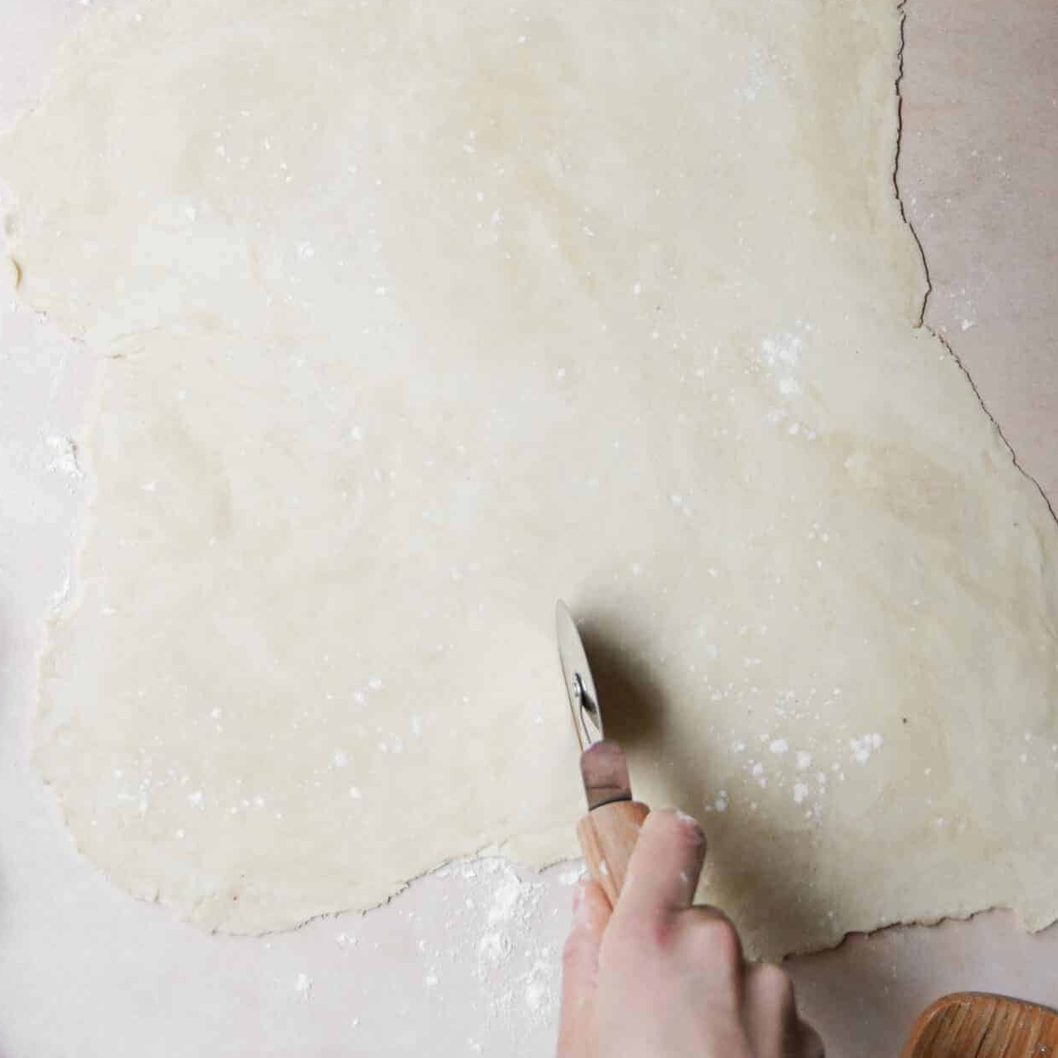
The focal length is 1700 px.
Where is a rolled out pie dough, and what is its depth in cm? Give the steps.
Location: (539, 421)
Opposite edges: (113, 13), (1042, 924)
Size in pixels = sqrt((1042 - 113)^2 + (924 - 13)^2) = 1301 px
Real size ≈ 47.3 cm
Depth = focal length * real size / size in pixels = 1700 * 47.3 / 1301 = 61.8 cm
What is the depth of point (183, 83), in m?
0.628
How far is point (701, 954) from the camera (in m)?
0.535
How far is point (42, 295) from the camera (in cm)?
62.8
